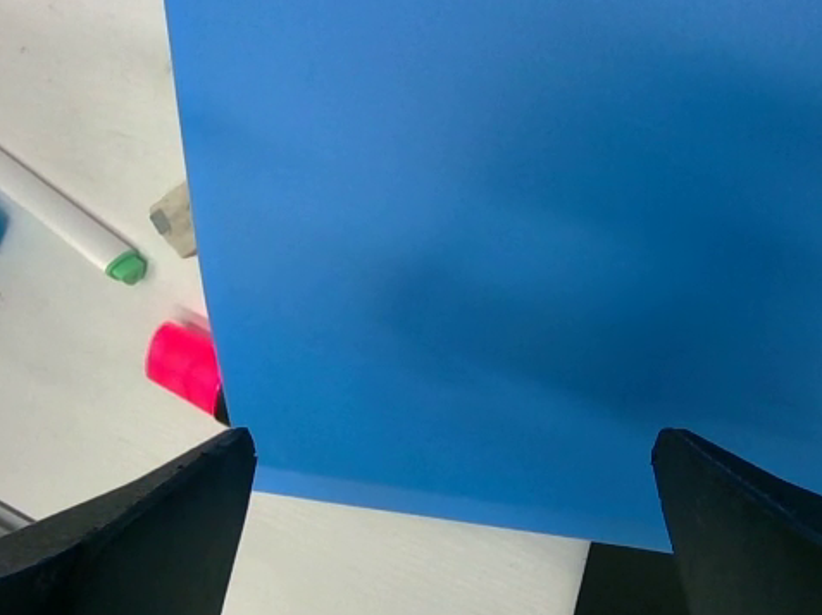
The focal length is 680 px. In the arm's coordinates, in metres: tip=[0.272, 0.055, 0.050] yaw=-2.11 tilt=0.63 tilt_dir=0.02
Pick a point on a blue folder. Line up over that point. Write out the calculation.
Blue folder: pixel (590, 181)
Where the gripper would land: (514, 374)
Offset right in the picture ≈ 0.019 m
Offset up in the picture ≈ 0.053 m
Picture right, in the arm's axes = (cos(yaw), sin(yaw)) = (cos(-2.11), sin(-2.11)) = (-0.513, -0.858)
Picture up, in the arm's axes = (-sin(yaw), cos(yaw)) = (0.858, -0.513)
Move = offset right × picture right + offset up × picture up = 0.019 × (-0.513, -0.858) + 0.053 × (0.858, -0.513) = (0.036, -0.043) m
Target = tip + move = (0.272, 0.055) + (0.036, -0.043) = (0.308, 0.012) m
Distance to move = √(0.036² + (-0.043)²) = 0.056 m
Lined up to begin with (within 0.02 m)? 0.056 ≥ 0.02, so no
